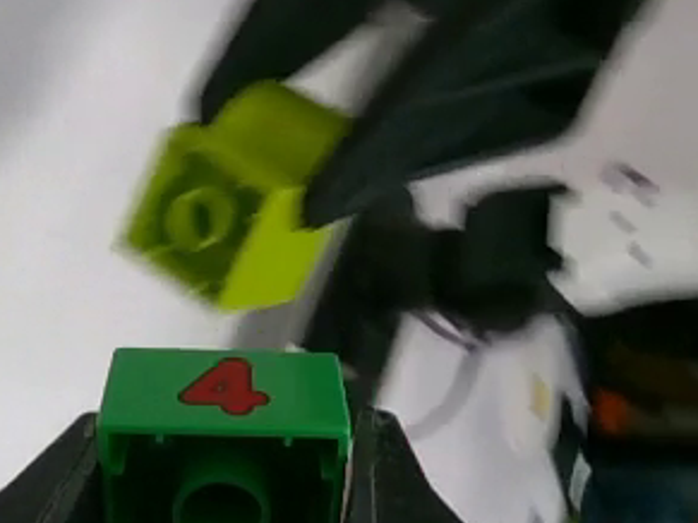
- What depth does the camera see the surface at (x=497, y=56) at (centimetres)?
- 22.0 centimetres
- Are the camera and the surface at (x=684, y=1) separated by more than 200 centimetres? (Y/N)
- N
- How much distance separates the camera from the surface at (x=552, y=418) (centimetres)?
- 109.9 centimetres
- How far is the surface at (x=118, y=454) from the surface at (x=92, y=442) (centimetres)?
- 0.9 centimetres
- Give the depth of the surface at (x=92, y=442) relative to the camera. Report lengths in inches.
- 4.9 inches
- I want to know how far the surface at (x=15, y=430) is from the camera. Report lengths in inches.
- 15.0 inches
